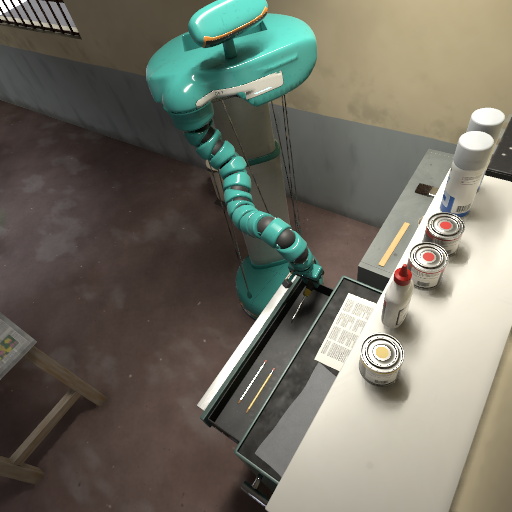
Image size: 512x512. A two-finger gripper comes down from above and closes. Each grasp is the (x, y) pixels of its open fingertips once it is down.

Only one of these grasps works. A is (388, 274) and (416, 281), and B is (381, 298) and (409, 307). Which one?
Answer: A

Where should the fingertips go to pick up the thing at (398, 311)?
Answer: [[386, 274], [417, 282]]

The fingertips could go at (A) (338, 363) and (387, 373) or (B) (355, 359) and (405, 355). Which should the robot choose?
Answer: B

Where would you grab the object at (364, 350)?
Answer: [[355, 352], [407, 366]]

